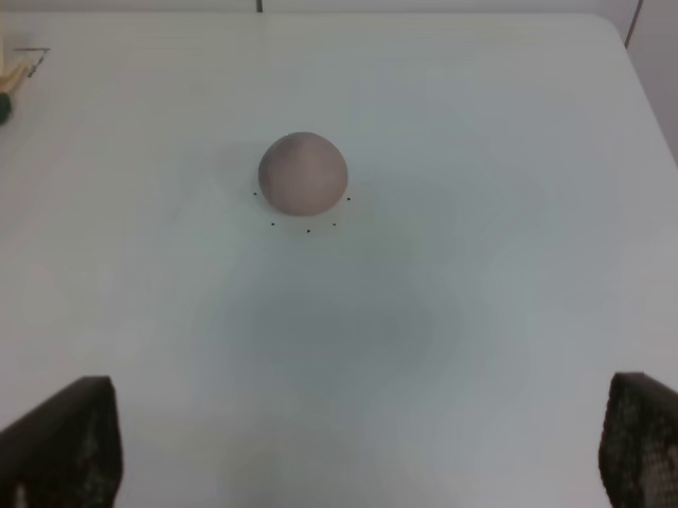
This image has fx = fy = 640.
What's the range from the camera to the spot at pixel (141, 322)?
Answer: 44.7 cm
Determine whether the spot at pixel (631, 23) is located at a distance greater than 60 cm from the camera. True or false?
Answer: True
How much distance separates the camera from the spot at pixel (152, 234)?
Answer: 50.6 cm
From this vantage point, how far off is the spot at pixel (185, 280)?
Answer: 47.2 cm
